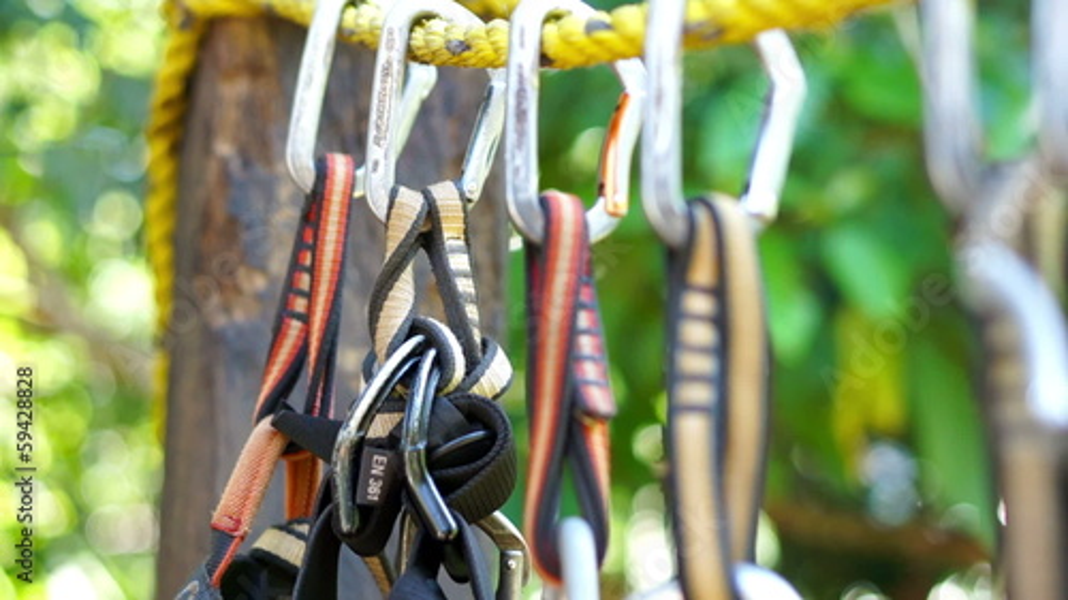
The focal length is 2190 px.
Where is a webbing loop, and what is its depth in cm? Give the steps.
Position in the image: (287, 364)
Edge pixels: (218, 586), (347, 159)
Span in the image = sqrt((347 - 218)^2 + (586 - 159)^2) = 446 px
Physical span: about 25.0 cm
Depth = focal length * physical span / span in the image = 2190 * 25.0 / 446 = 122.8 cm
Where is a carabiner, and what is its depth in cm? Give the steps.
Position in the image: (362, 428)
Edge pixels: (338, 528), (413, 336)
Span in the image = sqrt((413 - 338)^2 + (528 - 336)^2) = 206 px
Physical span: about 10.4 cm
Depth = focal length * physical span / span in the image = 2190 * 10.4 / 206 = 110.6 cm
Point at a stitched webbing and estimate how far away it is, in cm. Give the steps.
Position in the image: (714, 396)
Edge pixels: (714, 596), (718, 203)
Span in the image = sqrt((718 - 714)^2 + (596 - 203)^2) = 393 px
Physical span: about 17.0 cm
Depth = focal length * physical span / span in the image = 2190 * 17.0 / 393 = 94.7 cm
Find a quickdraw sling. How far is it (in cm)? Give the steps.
Position in the image: (567, 383)
Edge pixels: (558, 583), (562, 195)
Span in the image = sqrt((562 - 558)^2 + (583 - 195)^2) = 388 px
Physical span: about 18.1 cm
Depth = focal length * physical span / span in the image = 2190 * 18.1 / 388 = 102.2 cm
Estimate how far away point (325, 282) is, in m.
1.221
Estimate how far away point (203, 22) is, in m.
1.607
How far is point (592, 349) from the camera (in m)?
1.033
